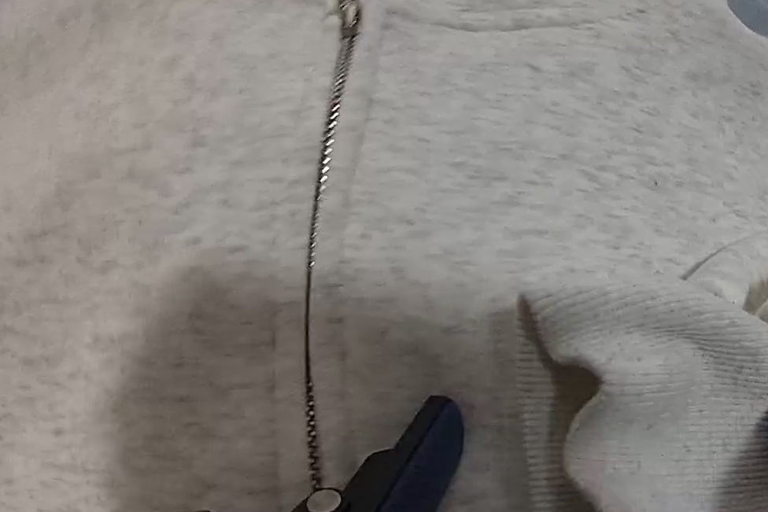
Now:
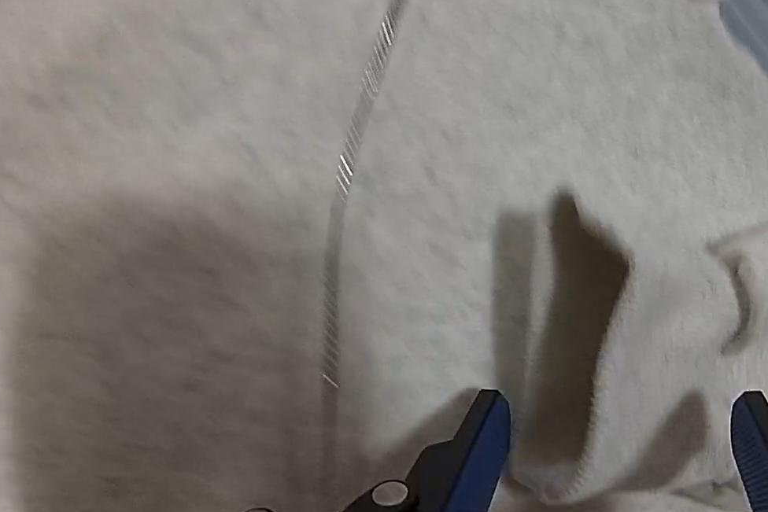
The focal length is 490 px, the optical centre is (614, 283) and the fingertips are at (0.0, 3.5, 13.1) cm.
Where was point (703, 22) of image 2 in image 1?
[710, 16]
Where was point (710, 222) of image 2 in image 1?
[762, 252]
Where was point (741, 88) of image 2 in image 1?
out of view
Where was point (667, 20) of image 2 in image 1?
[666, 23]
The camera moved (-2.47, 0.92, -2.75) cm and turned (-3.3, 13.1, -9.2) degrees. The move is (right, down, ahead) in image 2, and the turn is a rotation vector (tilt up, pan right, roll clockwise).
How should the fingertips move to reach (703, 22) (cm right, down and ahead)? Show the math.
Same point in image 1: (710, 16)
Lens distortion: too large to triangulate
Estimated depth ~ 20.9 cm
Right of the camera ~ 4.3 cm
Down from the camera ~ -12.6 cm
Offset = (right, down, depth) - fingertips = (4.3, -12.6, 20.9) - (0.0, 3.5, 13.1) = (4.3, -16.1, 7.8) cm
Would the fingertips close on that exact spot? no
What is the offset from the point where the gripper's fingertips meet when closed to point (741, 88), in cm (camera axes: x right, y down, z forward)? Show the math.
Same point in image 1: out of view, so can't triangulate
Estimated depth ~ 23.8 cm
Right of the camera ~ 6.7 cm
Down from the camera ~ -10.3 cm
Offset = (right, down, depth) - fingertips = (6.7, -10.3, 23.8) - (0.0, 3.5, 13.1) = (6.7, -13.8, 10.7) cm
Would the fingertips close on that exact spot? no
